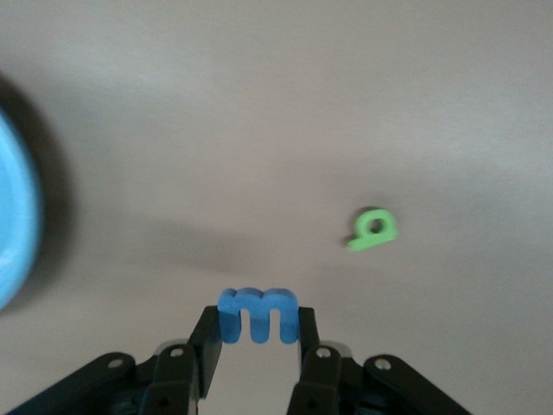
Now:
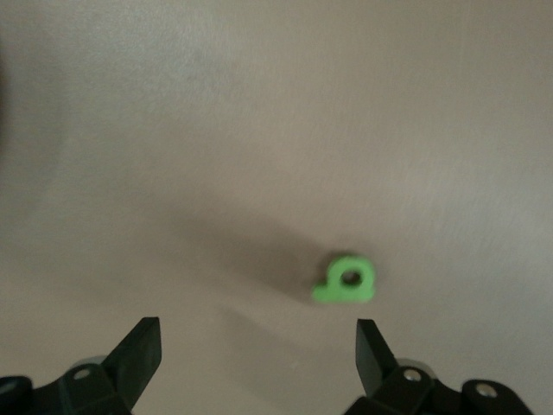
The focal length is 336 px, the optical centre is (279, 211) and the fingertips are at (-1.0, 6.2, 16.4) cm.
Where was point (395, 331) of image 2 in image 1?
[422, 255]
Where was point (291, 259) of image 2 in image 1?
[325, 225]
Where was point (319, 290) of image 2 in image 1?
[353, 242]
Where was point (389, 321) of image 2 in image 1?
[415, 248]
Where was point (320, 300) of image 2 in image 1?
[357, 249]
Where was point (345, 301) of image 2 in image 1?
[376, 244]
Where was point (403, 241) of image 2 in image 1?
[408, 185]
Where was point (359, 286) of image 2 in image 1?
[383, 230]
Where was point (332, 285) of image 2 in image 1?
[362, 236]
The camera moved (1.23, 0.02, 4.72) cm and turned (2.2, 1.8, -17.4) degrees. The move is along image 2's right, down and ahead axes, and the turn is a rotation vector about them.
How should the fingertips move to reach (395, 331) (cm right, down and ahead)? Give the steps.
Same point in image 1: (422, 255)
Lens distortion: small
Corrected for the turn = (422, 255) rotated by (-2.2, -1.8, 17.4) degrees = (389, 307)
Shift in y = 307 - 331 = -24 px
Pixels from centre = 307 - 211 = 96 px
Depth = (focal length · move down - pixels from centre · move ahead) / shift = (336 · 0.02 - 96 · 4.72) / (-24) = (6.72 - 453.12) / (-24) = -446.4 / (-24) = 18.6 cm
Right of the camera = (x - centre x) · depth / focal length = (395 - 279) · 18.6 / 336 = 6.4 cm
Down from the camera = (y - centre y) · depth / focal length = (331 - 211) · 18.6 / 336 = 6.6 cm
Offset = (right, down, depth) - fingertips = (6.4, 6.6, 18.6) - (-1.0, 6.2, 16.4) = (7.4, 0.4, 2.2) cm
If I closed now, would that point be between the fingertips? no
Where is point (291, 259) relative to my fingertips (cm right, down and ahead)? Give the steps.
Same point in image 1: (325, 225)
Lens distortion: small
Corrected for the turn = (325, 225) rotated by (-2.2, -1.8, 17.4) degrees = (306, 249)
Shift in x = 306 - 291 = 15 px
Pixels from centre = 306 - 279 = 27 px
Depth = (focal length · move right - pixels from centre · move ahead) / shift = (336 · 1.23 - 27 · 4.72) / 15 = (413.28 - 127.44) / 15 = 285.84 / 15 = 19.1 cm
Right of the camera = (x - centre x) · depth / focal length = (291 - 279) · 19.1 / 336 = 0.7 cm
Down from the camera = (y - centre y) · depth / focal length = (259 - 211) · 19.1 / 336 = 2.7 cm
Offset = (right, down, depth) - fingertips = (0.7, 2.7, 19.1) - (-1.0, 6.2, 16.4) = (1.7, -3.5, 2.7) cm
If I closed now, would that point be between the fingertips? no
